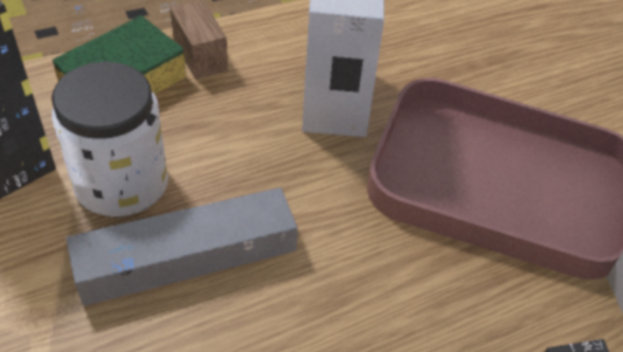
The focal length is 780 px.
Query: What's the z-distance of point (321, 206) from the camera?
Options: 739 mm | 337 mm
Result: 739 mm
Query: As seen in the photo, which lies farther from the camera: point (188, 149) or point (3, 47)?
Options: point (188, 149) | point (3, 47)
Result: point (188, 149)
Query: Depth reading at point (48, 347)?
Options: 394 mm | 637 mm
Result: 637 mm
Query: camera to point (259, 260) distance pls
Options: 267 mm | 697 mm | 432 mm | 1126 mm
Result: 697 mm
